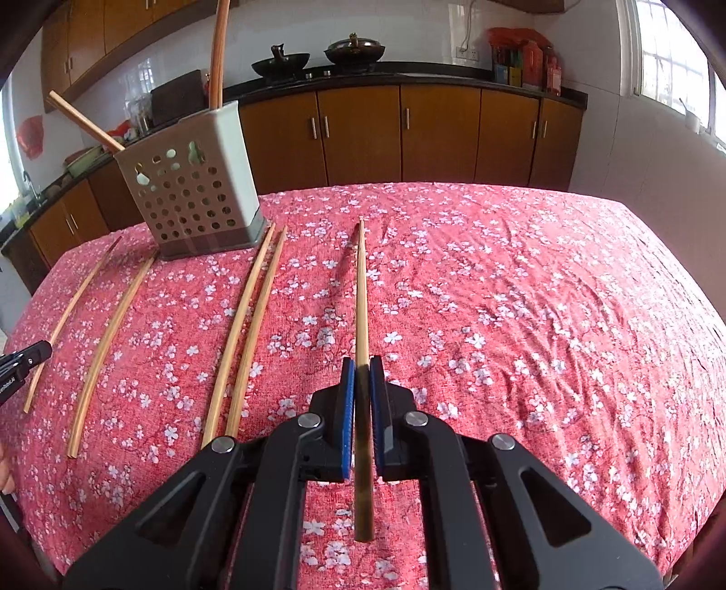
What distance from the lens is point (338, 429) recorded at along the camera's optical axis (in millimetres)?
72

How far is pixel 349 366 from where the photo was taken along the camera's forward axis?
108mm

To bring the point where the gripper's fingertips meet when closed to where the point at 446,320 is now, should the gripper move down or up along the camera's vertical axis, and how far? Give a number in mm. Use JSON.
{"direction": "up", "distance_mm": 20}

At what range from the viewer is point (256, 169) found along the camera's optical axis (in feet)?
3.92

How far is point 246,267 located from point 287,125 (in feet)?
3.72

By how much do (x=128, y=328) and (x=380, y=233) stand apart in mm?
260

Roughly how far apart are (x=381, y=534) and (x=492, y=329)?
0.464ft

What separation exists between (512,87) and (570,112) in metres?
0.43

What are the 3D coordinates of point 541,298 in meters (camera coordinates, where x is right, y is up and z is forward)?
(0.141, -0.003, 0.189)

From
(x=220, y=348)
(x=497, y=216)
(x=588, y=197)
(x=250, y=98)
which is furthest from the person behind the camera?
(x=250, y=98)

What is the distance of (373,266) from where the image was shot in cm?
22.8

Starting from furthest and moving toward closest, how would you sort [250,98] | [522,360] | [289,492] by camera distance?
[250,98] → [522,360] → [289,492]

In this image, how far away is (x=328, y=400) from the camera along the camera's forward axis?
0.293 ft

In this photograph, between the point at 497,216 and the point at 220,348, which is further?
the point at 497,216

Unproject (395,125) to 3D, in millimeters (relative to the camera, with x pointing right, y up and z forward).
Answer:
(155, 779, 1117)

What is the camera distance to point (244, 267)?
23.8 cm

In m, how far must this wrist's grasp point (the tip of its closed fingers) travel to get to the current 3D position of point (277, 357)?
0.07

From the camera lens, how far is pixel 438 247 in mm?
241

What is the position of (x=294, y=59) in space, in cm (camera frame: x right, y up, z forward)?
(-32.7, 113.2, 96.2)

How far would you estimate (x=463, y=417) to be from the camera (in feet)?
0.43

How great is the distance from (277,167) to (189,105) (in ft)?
2.95

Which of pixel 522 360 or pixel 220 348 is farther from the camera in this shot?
pixel 220 348

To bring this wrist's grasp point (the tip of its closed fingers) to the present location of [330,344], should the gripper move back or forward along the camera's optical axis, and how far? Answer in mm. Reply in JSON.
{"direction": "forward", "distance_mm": 45}

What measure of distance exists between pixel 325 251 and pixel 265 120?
1157 millimetres

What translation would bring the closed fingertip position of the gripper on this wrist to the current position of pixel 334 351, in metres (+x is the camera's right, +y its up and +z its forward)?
(-0.018, 0.002, 0.041)

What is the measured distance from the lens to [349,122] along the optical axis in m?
1.09

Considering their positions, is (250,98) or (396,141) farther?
(396,141)
